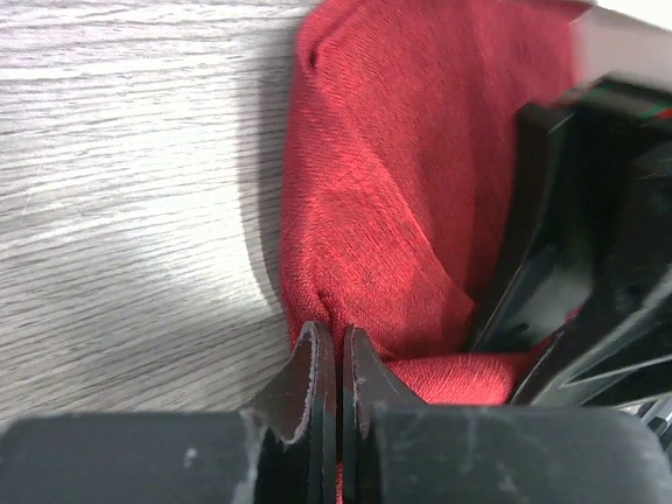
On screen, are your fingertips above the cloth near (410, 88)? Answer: no
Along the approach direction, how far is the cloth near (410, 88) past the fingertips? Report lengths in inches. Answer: 3.4 in
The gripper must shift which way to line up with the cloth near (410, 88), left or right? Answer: right
